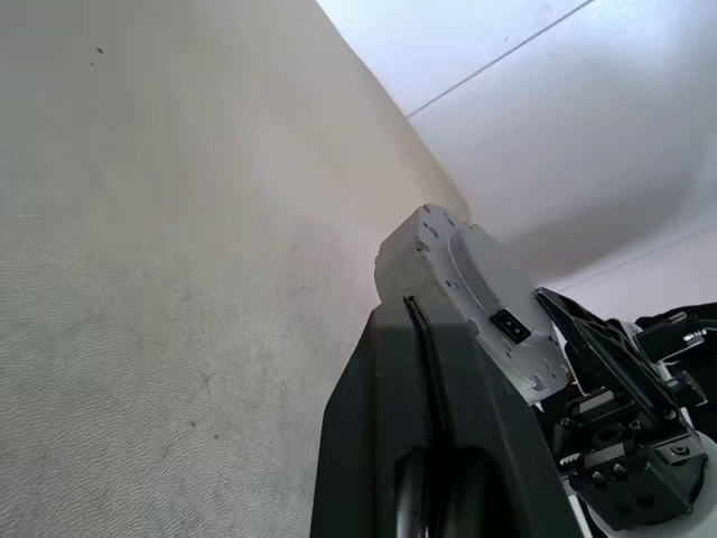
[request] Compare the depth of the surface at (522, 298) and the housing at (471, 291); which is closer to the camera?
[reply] housing at (471, 291)
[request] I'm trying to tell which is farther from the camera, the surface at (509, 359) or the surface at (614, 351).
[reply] surface at (614, 351)
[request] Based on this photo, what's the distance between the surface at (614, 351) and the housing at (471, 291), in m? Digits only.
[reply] 0.077
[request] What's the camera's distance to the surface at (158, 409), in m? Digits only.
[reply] 0.132
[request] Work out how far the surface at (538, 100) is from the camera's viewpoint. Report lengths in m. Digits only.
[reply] 0.738
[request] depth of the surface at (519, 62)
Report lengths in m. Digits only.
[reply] 0.689
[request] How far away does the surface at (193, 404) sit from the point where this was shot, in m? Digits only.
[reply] 0.143
